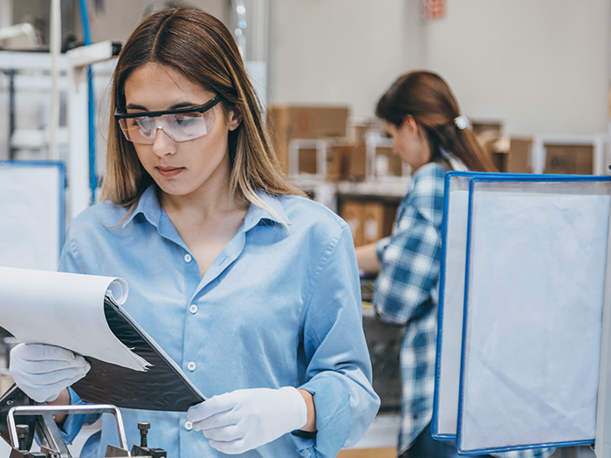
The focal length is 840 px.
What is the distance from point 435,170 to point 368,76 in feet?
17.6

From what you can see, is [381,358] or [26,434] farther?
[381,358]

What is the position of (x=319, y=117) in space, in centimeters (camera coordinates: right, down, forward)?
(10, -82, 616)

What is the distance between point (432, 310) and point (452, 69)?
15.4ft

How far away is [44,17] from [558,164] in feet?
7.93

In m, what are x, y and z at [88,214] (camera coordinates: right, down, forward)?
(-0.35, -0.02, 1.34)

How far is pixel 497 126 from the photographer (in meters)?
5.50

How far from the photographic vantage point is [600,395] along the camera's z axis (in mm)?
1371

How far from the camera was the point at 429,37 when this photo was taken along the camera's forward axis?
695cm

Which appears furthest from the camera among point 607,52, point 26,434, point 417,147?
point 607,52

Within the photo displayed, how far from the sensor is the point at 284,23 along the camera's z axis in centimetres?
811

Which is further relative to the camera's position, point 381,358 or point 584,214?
point 381,358

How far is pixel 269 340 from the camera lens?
1.25 m

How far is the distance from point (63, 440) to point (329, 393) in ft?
1.25

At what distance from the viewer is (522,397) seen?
4.41ft

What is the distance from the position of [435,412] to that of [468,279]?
216 mm

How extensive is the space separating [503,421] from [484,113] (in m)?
5.34

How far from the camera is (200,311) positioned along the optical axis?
4.05 feet

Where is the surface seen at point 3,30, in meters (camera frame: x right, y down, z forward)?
(-1.15, -0.76, 3.13)

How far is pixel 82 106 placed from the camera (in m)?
2.02

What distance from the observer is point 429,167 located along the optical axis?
7.75 ft

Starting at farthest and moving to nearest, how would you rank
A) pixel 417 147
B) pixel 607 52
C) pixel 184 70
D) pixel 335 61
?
pixel 335 61 → pixel 607 52 → pixel 417 147 → pixel 184 70

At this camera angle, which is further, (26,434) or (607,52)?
(607,52)
